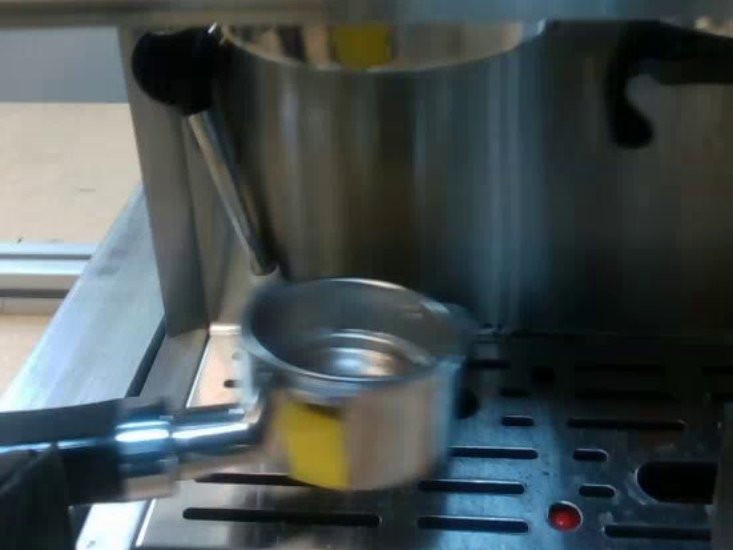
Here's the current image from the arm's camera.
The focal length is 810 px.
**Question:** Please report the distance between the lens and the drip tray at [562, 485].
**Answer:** 28 centimeters.

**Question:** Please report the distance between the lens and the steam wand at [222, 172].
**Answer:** 31 centimeters.

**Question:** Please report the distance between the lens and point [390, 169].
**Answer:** 31 centimeters.

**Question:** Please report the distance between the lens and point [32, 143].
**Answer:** 63 centimeters.

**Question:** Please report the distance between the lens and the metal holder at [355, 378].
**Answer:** 22 centimeters.

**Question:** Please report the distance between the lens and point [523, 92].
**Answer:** 29 centimeters.

